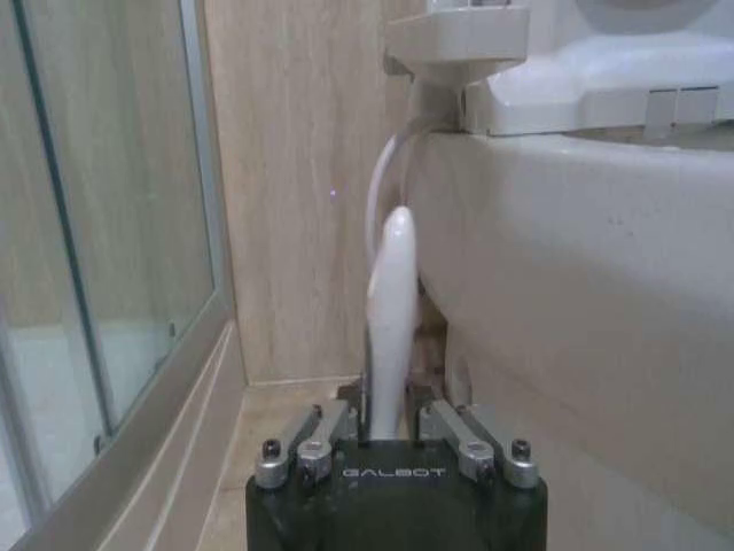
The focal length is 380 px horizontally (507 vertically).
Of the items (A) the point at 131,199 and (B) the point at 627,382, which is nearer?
(B) the point at 627,382

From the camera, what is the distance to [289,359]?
29.89 inches

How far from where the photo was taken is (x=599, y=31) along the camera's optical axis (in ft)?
1.401

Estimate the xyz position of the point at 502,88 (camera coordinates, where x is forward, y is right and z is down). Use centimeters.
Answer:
(39.0, 14.4, -15.2)

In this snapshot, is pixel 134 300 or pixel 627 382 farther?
pixel 134 300

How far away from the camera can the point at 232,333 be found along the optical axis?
2.212 feet

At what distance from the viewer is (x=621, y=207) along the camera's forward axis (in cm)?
23.9

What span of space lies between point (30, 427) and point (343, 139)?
0.539 m

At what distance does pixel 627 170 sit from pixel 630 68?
0.819ft

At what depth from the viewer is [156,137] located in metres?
0.562

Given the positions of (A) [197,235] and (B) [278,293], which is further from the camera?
(B) [278,293]

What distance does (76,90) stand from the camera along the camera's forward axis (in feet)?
1.346

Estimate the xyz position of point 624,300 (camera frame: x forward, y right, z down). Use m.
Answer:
(0.250, 0.176, 0.010)

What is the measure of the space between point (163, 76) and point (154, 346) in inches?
12.00

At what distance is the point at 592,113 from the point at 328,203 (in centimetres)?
44.9

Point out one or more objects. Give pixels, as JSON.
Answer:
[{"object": "brush", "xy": [390, 333]}]

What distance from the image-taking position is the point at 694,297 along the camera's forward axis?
0.212 meters

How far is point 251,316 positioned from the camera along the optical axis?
734 millimetres
